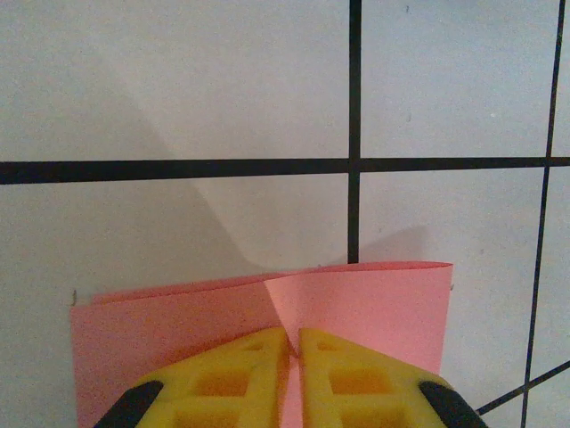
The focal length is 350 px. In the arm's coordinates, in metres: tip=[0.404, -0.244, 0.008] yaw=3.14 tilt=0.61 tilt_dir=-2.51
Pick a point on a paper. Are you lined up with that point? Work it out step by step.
Paper: pixel (374, 303)
Where the gripper would land if it went straight down: (288, 344)
Offset right in the picture ≈ 0.027 m
Offset up in the picture ≈ 0.008 m
Picture right, in the arm's axes = (cos(yaw), sin(yaw)) = (cos(3.14), sin(3.14)) = (-1.000, 0.002)
Picture up, in the arm's axes = (-sin(yaw), cos(yaw)) = (-0.002, -1.000)
Move = offset right * picture right + offset up * picture up = 0.027 * (-1.000, 0.002) + 0.008 * (-0.002, -1.000) = (-0.027, -0.008) m
Target = tip + move = (0.404, -0.244) + (-0.027, -0.008) = (0.377, -0.252) m
Distance to move = sqrt((-0.027)^2 + (-0.008)^2) = 0.028 m
Lined up (within 0.02 m)? 0.028 >= 0.02, so no
